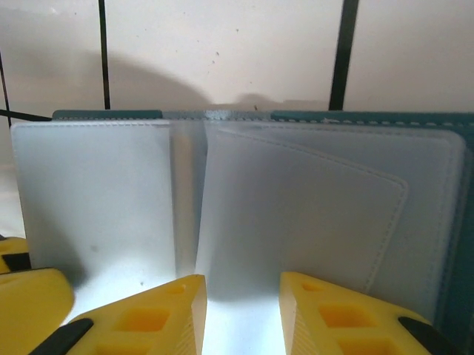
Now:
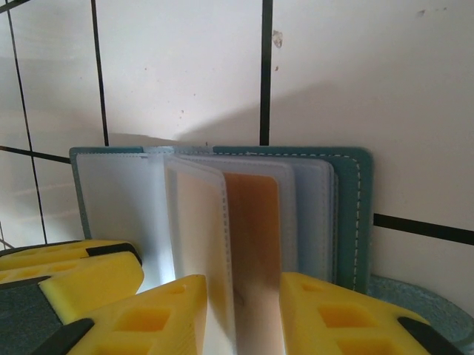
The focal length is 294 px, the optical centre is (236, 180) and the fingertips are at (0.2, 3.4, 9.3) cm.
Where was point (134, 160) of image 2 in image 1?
[143, 129]
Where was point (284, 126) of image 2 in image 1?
[370, 85]
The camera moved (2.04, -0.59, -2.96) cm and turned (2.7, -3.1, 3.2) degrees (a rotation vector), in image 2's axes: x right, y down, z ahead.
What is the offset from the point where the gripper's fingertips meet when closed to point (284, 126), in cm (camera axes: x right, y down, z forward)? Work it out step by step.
In image 1: (370, 85)
Lens distortion: small
Without the rotation = (370, 85) rotated by (-2.7, 3.1, -3.2) degrees = (382, 90)
Disparity in x = 382 - 284 = 98 px
Pixels from centre = 382 - 236 = 146 px
Depth = (focal length * move right - pixels from centre * move ahead) / disparity = (294 * 2.04 - 146 * (-2.96)) / 98 = (599.76 - (-432.16)) / 98 = 1031.92 / 98 = 10.5 cm
Right of the camera = (x - centre x) * depth / focal length = (284 - 236) * 10.5 / 294 = 1.7 cm
Down from the camera = (y - centre y) * depth / focal length = (126 - 180) * 10.5 / 294 = -1.9 cm
Offset = (right, down, depth) - fingertips = (1.7, -1.9, 10.5) - (0.2, 3.4, 9.3) = (1.5, -5.3, 1.2) cm
Would closing now pinch that exact spot? no
